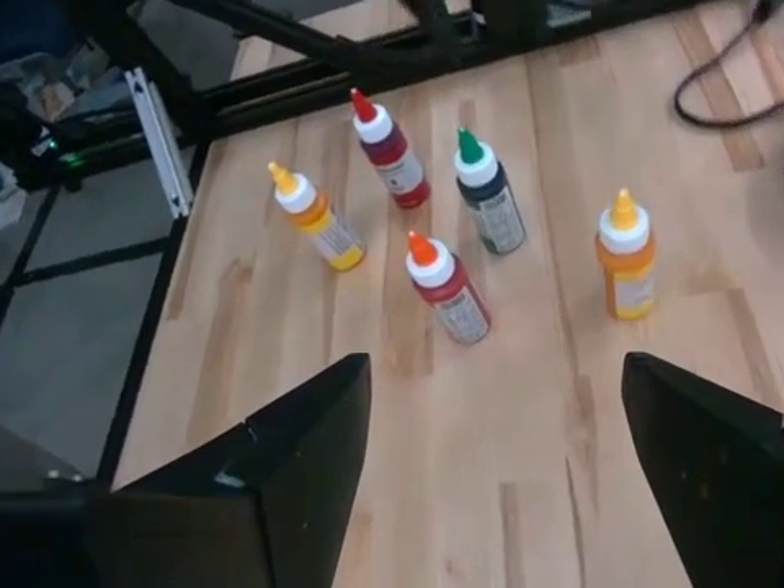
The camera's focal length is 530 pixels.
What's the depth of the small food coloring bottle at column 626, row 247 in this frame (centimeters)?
29.8 cm
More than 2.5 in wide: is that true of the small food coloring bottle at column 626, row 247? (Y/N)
N
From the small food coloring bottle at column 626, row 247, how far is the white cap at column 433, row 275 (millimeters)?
113 mm
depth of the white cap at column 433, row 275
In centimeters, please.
32.3 cm
